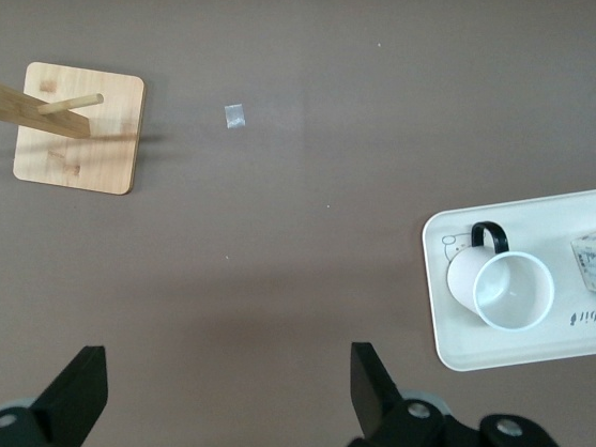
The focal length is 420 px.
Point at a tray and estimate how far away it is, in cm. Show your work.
Pixel: (543, 225)
Edge pixels: (507, 203), (528, 362)
Apparent span = sqrt((528 - 507)**2 + (362 - 203)**2) = 160 px
Actual span ~ 21.9 cm
Depth = focal length * actual span / apparent span = 420 * 21.9 / 160 = 57.5 cm
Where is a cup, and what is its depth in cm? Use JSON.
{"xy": [502, 283], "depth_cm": 56.2}
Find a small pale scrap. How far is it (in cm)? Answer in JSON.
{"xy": [233, 111], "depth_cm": 56.2}
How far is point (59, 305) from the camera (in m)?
0.571
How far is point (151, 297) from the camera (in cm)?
56.9
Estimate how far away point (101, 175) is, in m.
0.558
